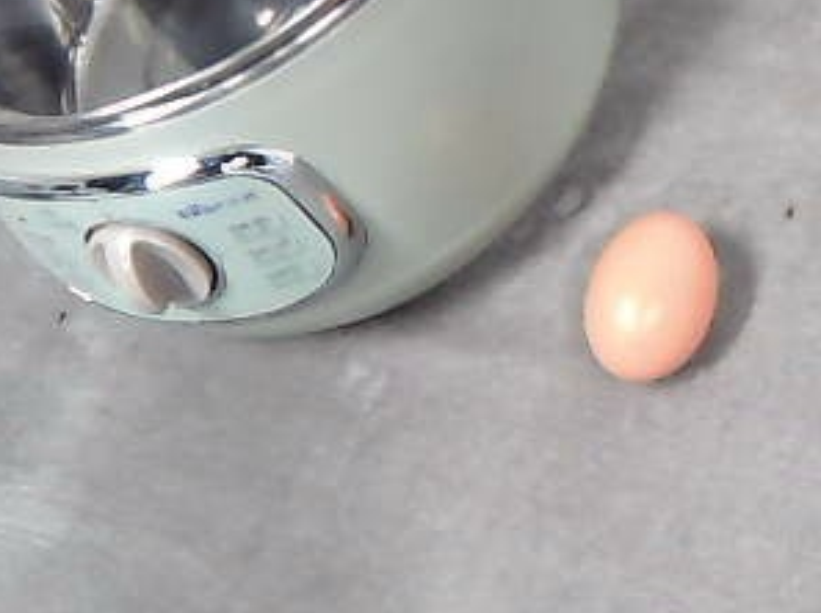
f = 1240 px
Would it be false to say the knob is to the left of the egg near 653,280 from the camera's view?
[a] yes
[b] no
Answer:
[b]
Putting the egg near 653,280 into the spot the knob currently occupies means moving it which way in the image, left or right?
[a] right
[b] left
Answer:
[b]
